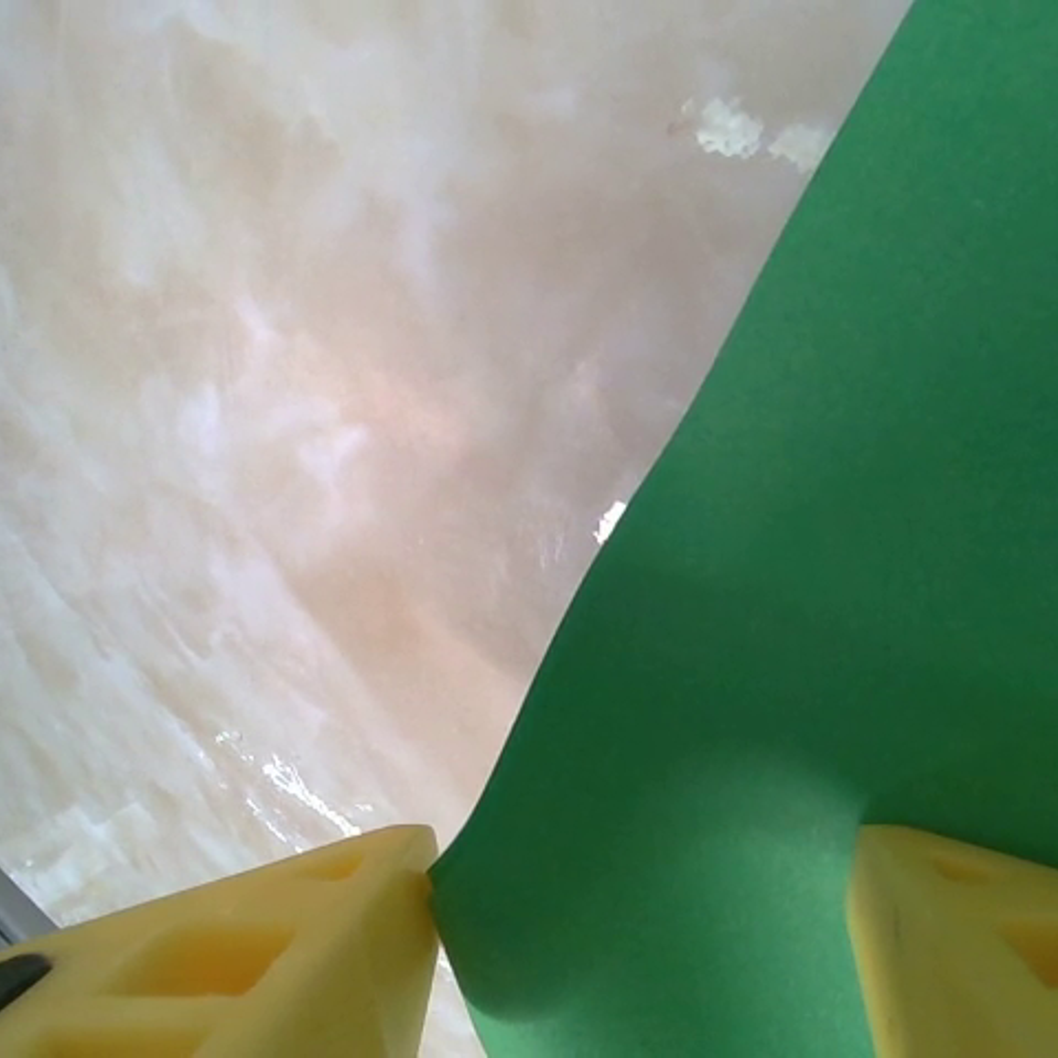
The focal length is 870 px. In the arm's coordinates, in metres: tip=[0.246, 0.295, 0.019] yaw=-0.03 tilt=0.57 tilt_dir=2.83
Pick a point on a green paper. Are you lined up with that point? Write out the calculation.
Green paper: pixel (979, 556)
Spot straight below the gripper: (664, 850)
Offset right in the image ≈ 0.028 m
Offset up in the image ≈ 0.037 m
Image right, in the arm's axes = (cos(yaw), sin(yaw)) = (cos(-0.03), sin(-0.03)) = (1.000, -0.030)
Image up, in the arm's axes = (-sin(yaw), cos(yaw)) = (0.030, 1.000)
Move = offset right × image right + offset up × image up = 0.028 × (1.000, -0.030) + 0.037 × (0.030, 1.000) = (0.029, 0.036) m
New position = tip + move = (0.246, 0.295) + (0.029, 0.036) = (0.275, 0.331) m
Length of the move = √(0.029² + 0.036²) = 0.046 m
Lined up (within 0.02 m)? 0.046 ≥ 0.02, so no
